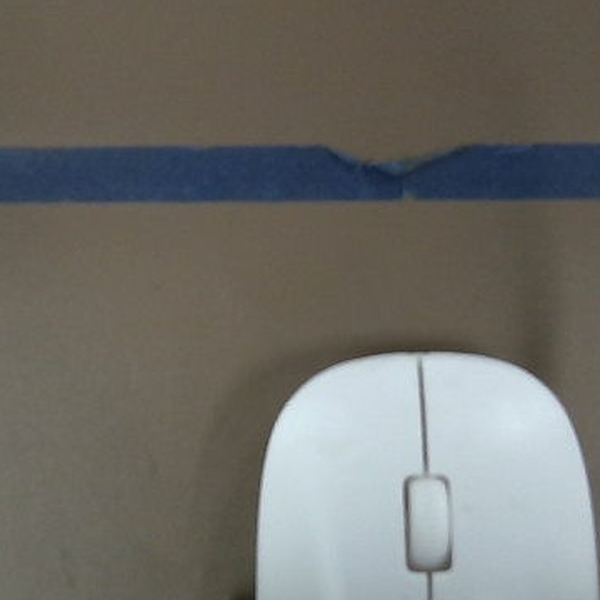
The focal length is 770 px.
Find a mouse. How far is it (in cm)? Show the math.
Position in the image: (427, 589)
Endpoints: (257, 561), (595, 561)
Size in pixels = 595 - 257 = 338 px
Real size: about 5.7 cm
Distance from the camera = focal length * real size / size in pixels = 770 * 5.7 / 338 = 13.0 cm
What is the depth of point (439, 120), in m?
0.140
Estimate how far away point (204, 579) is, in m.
0.150
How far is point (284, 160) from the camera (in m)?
0.140
